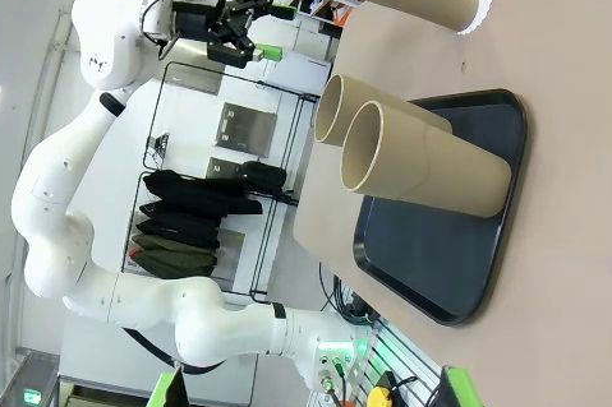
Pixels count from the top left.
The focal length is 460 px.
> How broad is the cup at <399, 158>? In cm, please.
Around 7.4 centimeters.
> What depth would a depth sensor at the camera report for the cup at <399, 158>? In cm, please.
Around 38.3 centimeters.
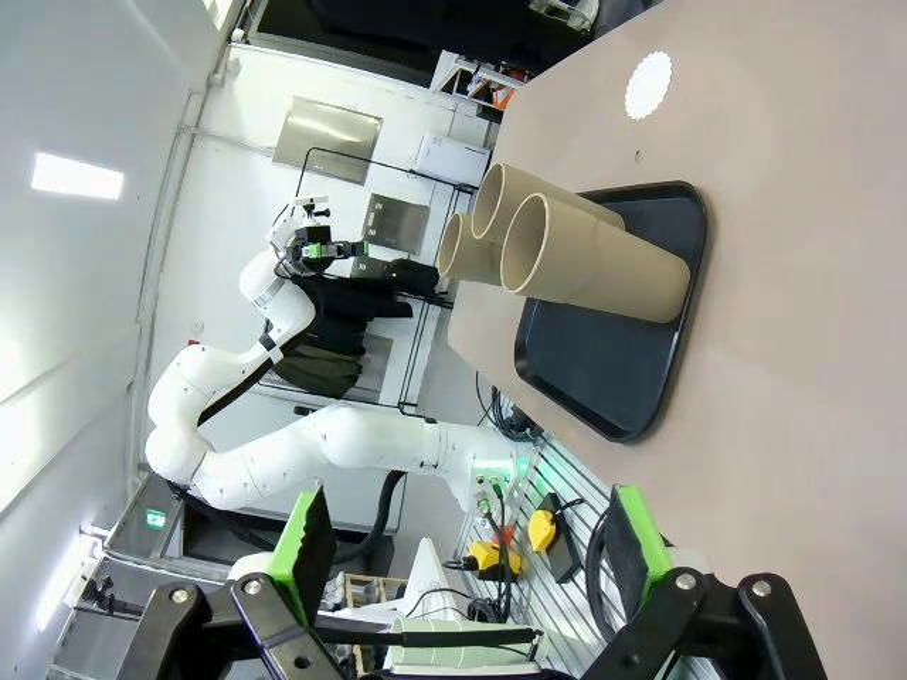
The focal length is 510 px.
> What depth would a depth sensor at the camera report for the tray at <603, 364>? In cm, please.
Around 55.2 centimeters.
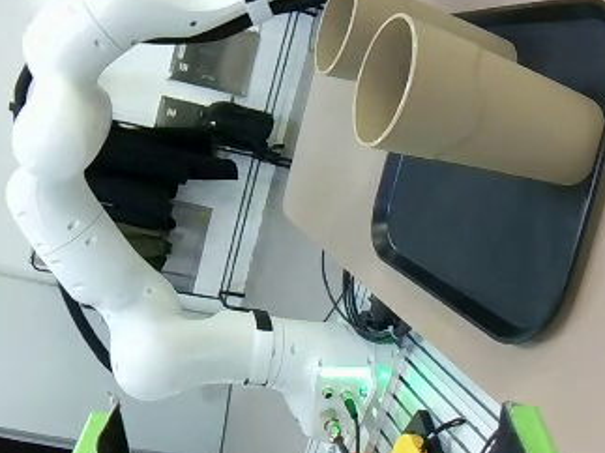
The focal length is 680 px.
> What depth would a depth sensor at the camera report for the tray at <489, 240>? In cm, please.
Around 55.1 centimeters.
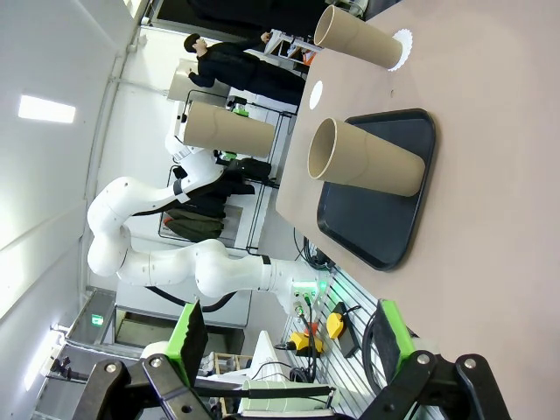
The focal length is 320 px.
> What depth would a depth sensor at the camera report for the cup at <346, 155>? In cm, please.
Around 38.1 centimeters.
